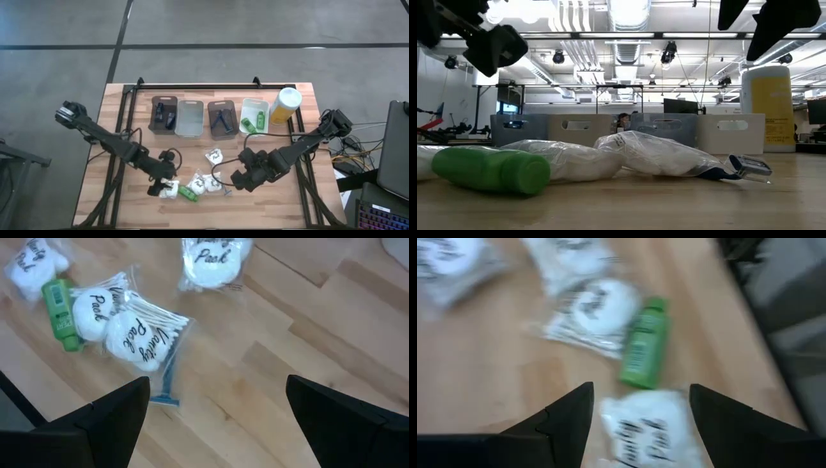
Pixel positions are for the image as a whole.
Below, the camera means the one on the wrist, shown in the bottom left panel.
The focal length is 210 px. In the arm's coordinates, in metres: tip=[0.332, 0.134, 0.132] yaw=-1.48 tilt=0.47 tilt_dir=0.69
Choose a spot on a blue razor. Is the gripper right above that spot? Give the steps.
Blue razor: pixel (167, 383)
Where the gripper would land: (245, 371)
Error right in the image ≈ -0.097 m
Error up in the image ≈ -0.017 m
Image right, in the arm's axes = (cos(yaw), sin(yaw)) = (cos(-1.48), sin(-1.48)) = (0.091, -0.996)
Image up, in the arm's axes = (-sin(yaw), cos(yaw)) = (0.996, 0.091)
Move = error right × image right + error up × image up = -0.097 × (0.091, -0.996) + (-0.017) × (0.996, 0.091) = (-0.026, 0.095) m
Target = tip + move = (0.332, 0.134) + (-0.026, 0.095) = (0.306, 0.229) m
Length of the move = √((-0.026)² + 0.095²) = 0.098 m
Lined up (within 0.02 m)? 0.098 ≥ 0.02, so no
